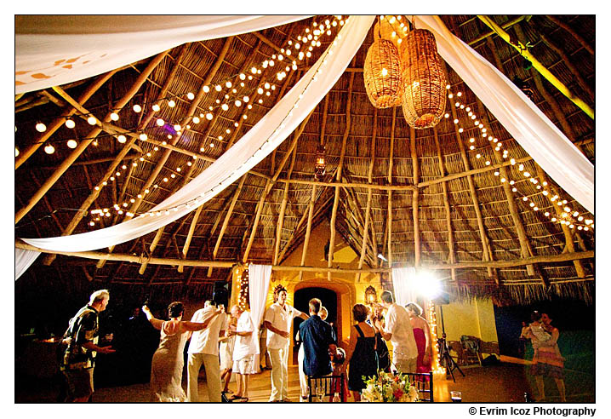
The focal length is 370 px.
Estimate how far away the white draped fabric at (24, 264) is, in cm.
421.5
